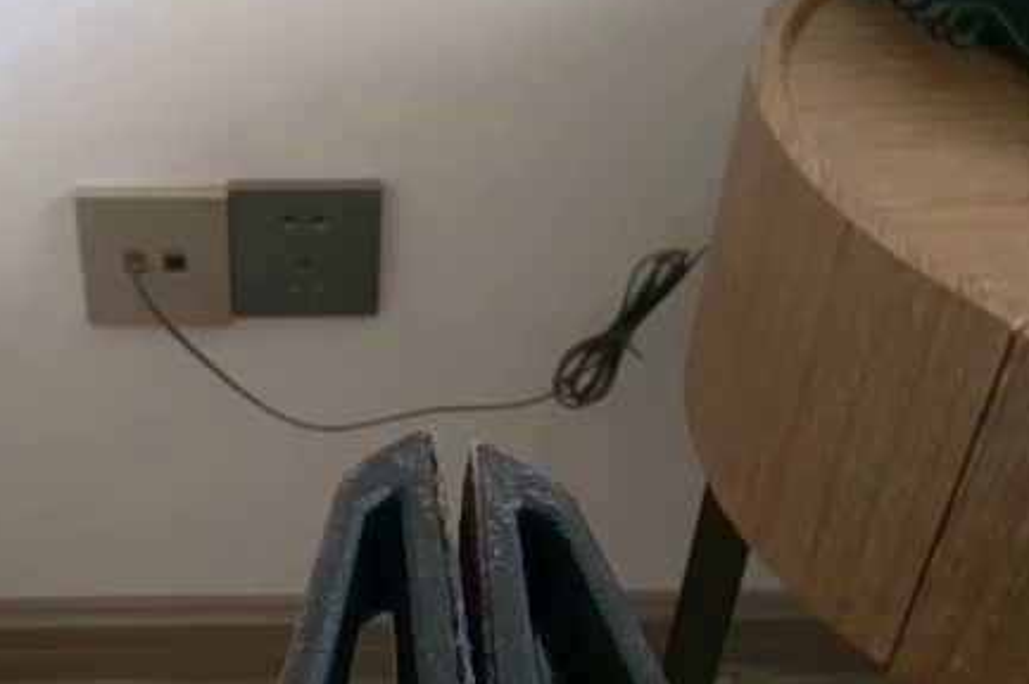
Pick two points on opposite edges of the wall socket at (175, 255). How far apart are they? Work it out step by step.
Real span ≈ 8.9 cm
Edge pixels: (80, 257), (229, 255)
Span in the image = √((229 - 80)² + (257 - 255)²) = 149 px
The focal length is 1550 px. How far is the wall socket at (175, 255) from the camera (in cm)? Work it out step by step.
Depth = focal length × real span / span in the image = 1550 × 8.9 / 149 = 92.6 cm
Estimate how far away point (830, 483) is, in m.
0.573
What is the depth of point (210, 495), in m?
1.068
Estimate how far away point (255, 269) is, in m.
0.931
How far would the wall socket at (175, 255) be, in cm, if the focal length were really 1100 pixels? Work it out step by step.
Depth = focal length × real span / span in the image = 1100 × 8.9 / 149 = 65.7 cm
